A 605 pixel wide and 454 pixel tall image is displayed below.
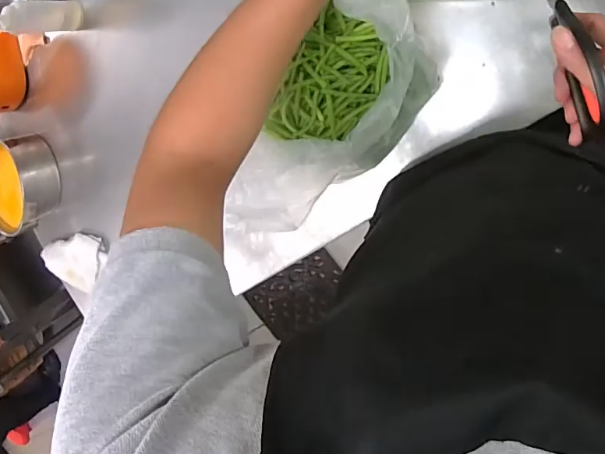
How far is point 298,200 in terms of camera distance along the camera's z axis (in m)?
0.554

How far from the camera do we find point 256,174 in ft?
1.806

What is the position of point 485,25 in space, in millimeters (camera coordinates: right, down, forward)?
(225, -257, 540)

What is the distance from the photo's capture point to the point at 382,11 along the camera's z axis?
424mm

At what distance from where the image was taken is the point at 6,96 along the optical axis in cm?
86.4

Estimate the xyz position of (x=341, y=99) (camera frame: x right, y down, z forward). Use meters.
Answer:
(0.044, -0.151, 0.554)

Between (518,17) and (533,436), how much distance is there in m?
0.520

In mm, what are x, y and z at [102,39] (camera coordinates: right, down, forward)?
(-385, -327, 783)

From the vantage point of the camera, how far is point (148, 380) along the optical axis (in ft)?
0.753

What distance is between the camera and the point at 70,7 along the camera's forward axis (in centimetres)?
75.0

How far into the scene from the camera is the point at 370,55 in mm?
529

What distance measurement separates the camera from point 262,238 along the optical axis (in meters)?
0.761

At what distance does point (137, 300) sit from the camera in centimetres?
26.8
